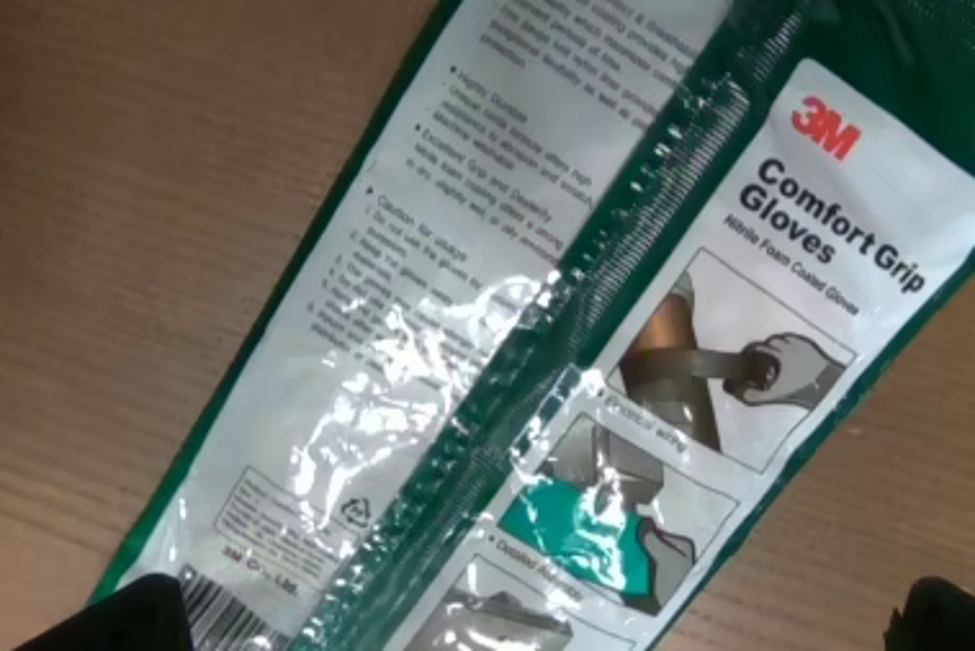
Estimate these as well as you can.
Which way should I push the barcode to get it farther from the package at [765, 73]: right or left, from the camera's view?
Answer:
left
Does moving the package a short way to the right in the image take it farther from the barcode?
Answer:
yes
